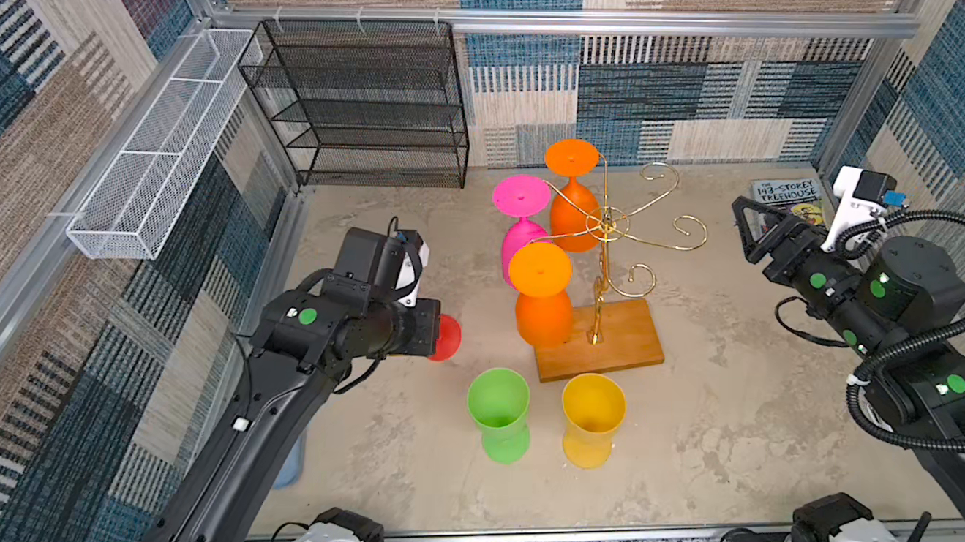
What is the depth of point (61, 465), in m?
0.659
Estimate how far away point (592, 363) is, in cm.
93.9
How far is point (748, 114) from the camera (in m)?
1.183
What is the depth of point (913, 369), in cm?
47.8
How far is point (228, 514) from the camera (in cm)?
40.4
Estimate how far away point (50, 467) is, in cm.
64.8
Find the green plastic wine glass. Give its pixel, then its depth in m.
(499, 399), 0.793 m
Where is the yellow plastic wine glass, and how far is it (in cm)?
(594, 404), 79.2 cm
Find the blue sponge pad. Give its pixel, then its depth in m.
(288, 476), 0.809 m
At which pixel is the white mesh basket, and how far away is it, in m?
(132, 206), 0.720 m
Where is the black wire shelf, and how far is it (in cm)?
(354, 104), 112.5 cm
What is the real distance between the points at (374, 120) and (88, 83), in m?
0.514
